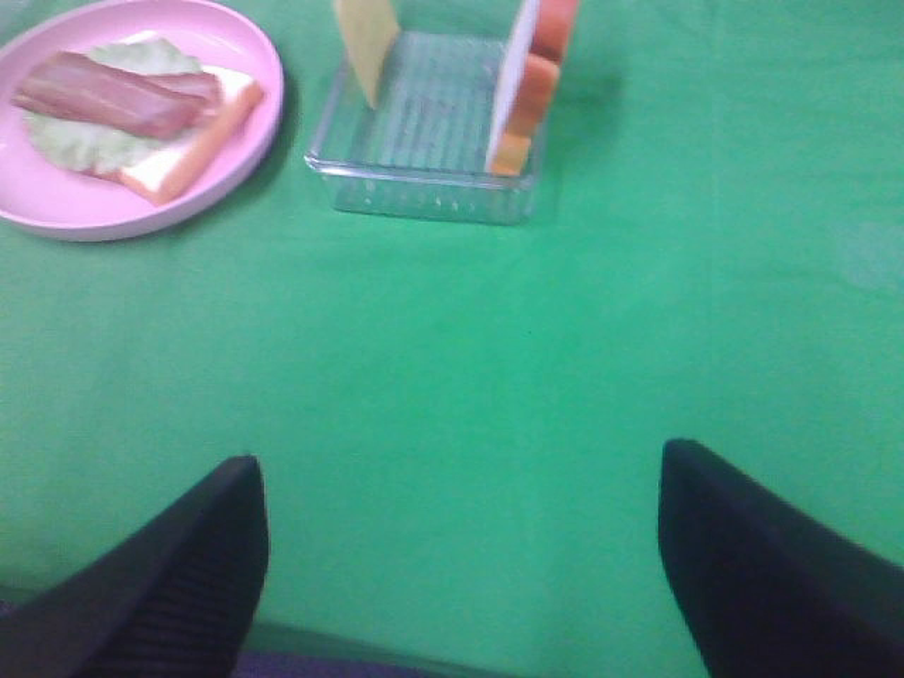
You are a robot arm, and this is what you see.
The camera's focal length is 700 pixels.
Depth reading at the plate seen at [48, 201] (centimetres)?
Approx. 44 cm
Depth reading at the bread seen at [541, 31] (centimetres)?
Approx. 35 cm
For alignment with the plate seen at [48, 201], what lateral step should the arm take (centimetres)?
Left 24 cm
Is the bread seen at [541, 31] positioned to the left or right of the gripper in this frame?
Right
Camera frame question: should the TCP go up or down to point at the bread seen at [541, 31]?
Up
